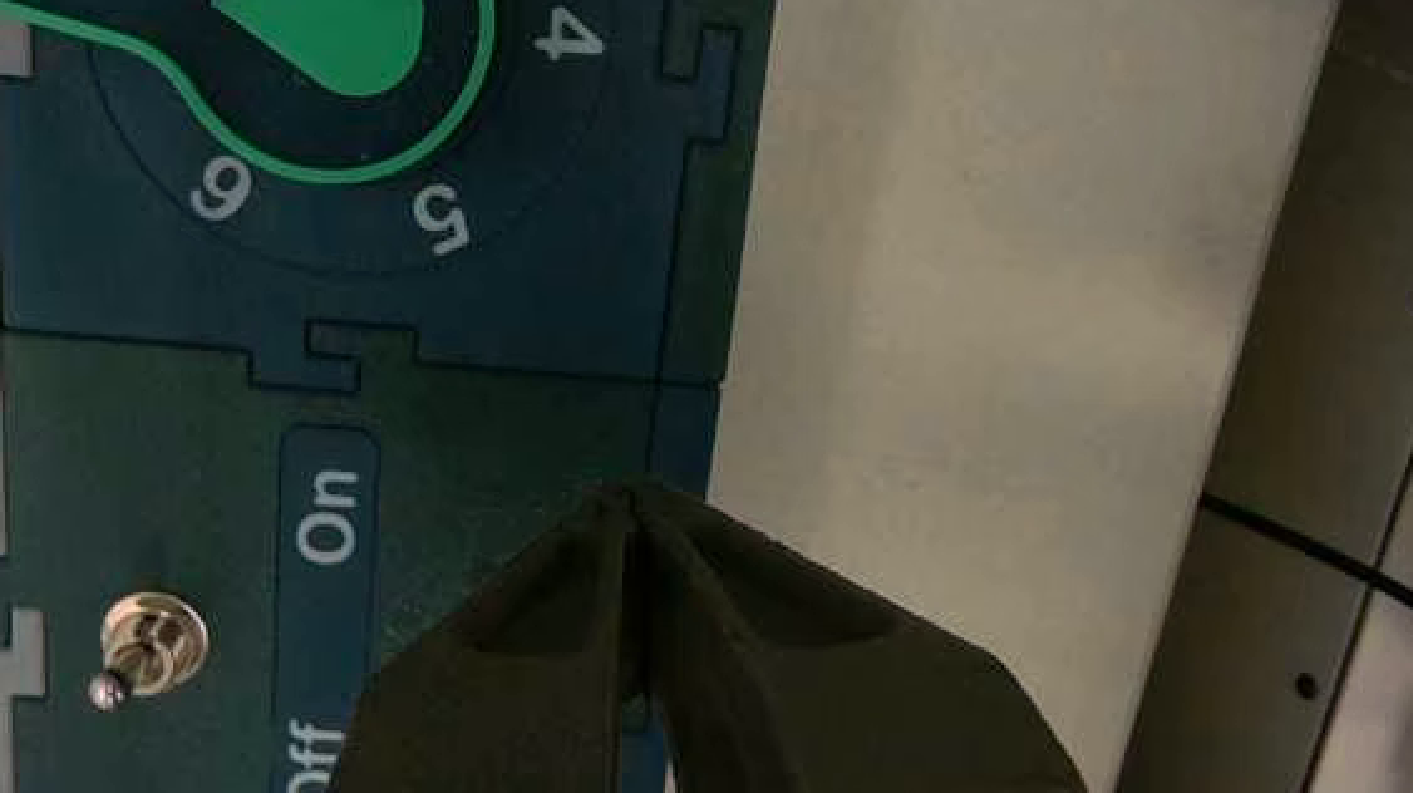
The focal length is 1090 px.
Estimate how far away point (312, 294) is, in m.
0.164
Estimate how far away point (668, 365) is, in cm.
16.9
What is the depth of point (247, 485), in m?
0.171
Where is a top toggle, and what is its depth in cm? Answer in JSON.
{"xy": [151, 641], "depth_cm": 17.2}
